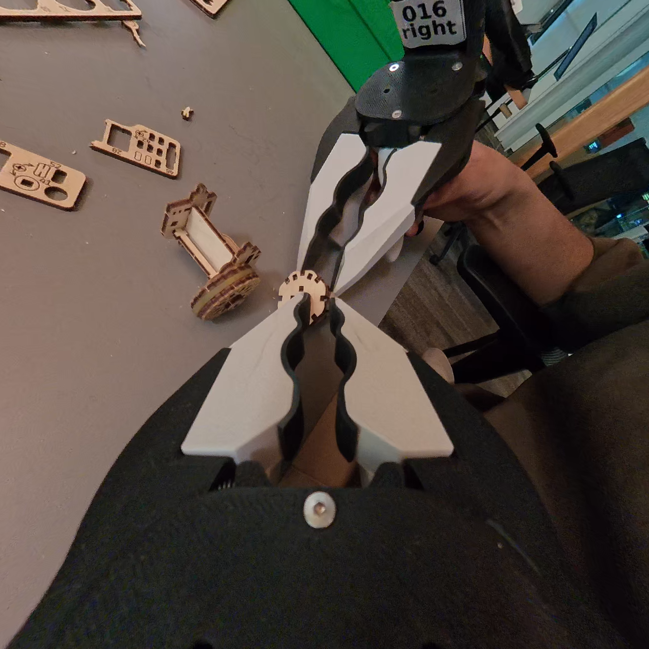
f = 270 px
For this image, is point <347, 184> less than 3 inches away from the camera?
no
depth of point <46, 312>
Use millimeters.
105 millimeters
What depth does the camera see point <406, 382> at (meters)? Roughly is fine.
0.08 meters
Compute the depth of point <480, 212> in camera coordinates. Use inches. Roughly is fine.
10 inches
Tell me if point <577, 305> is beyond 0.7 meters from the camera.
no
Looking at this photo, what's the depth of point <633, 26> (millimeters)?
3761 millimeters
